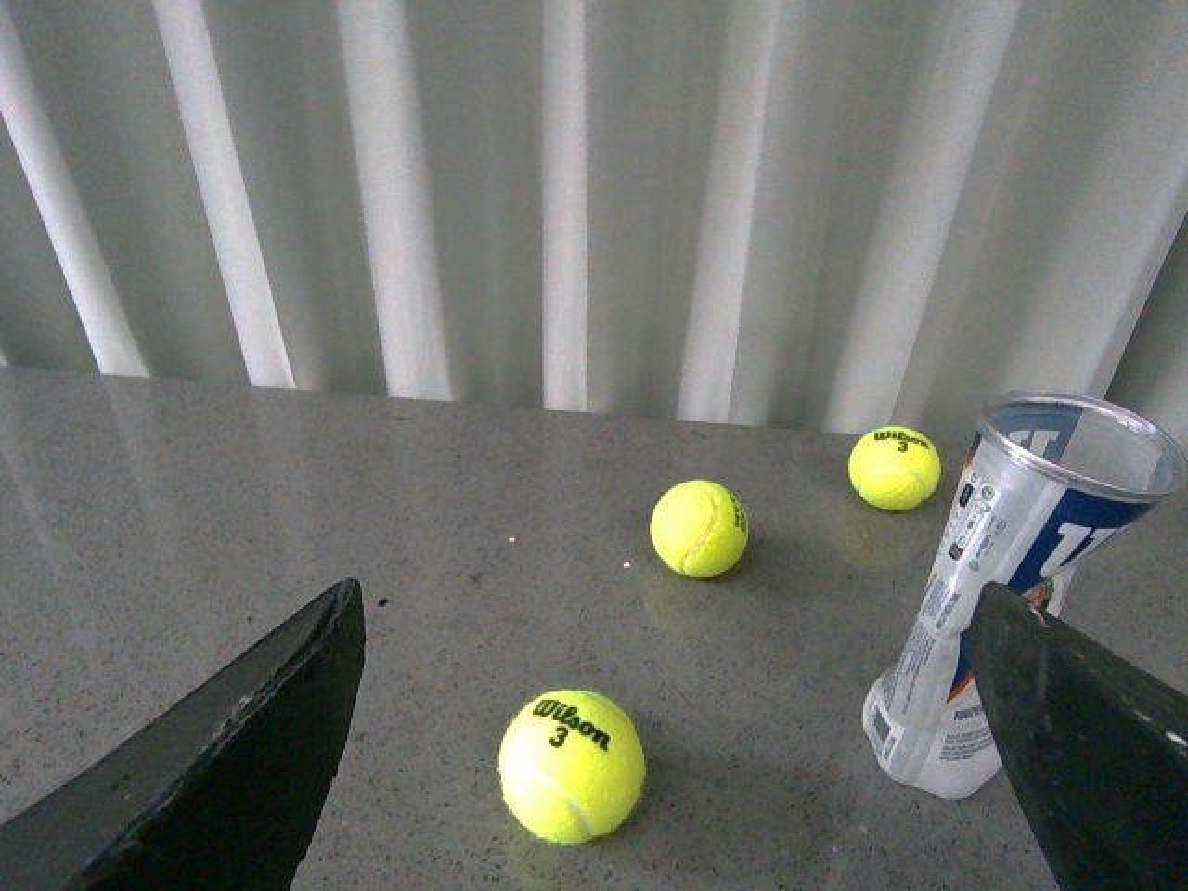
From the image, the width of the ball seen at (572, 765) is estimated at 2.7in.
